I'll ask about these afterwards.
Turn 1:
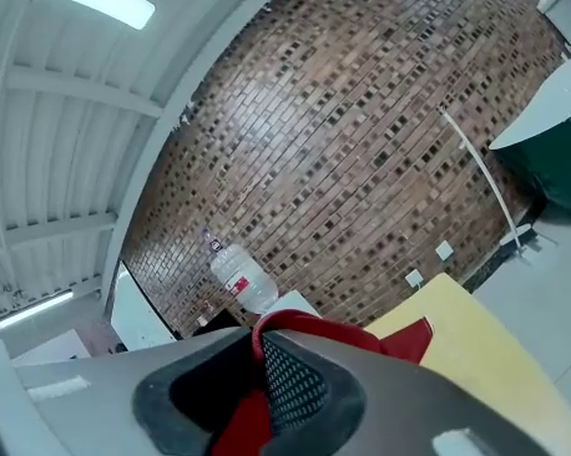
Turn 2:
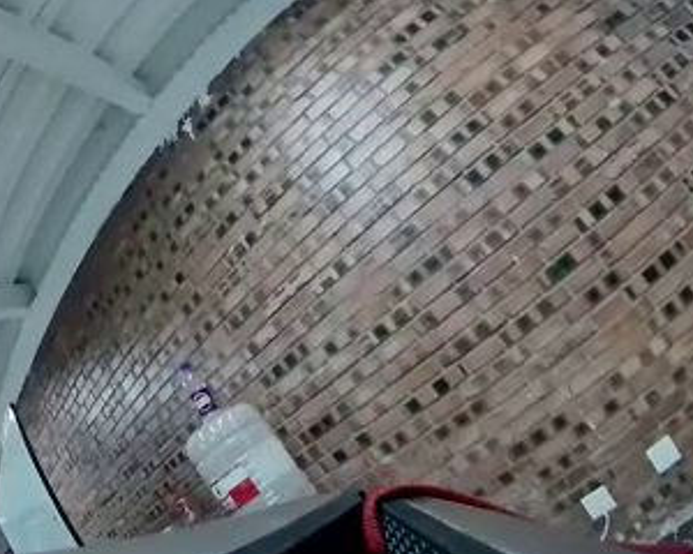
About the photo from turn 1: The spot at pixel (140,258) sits 1.7 m from the camera.
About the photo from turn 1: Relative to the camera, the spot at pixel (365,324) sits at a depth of 1.2 m.
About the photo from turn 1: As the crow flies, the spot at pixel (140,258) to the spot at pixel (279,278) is 1.7 m.
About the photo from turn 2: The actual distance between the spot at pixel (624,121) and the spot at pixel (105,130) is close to 2.2 m.
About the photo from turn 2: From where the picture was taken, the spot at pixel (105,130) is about 1.6 m away.
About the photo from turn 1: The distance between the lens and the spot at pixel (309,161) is 1.1 m.
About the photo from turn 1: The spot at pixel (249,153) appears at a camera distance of 1.2 m.
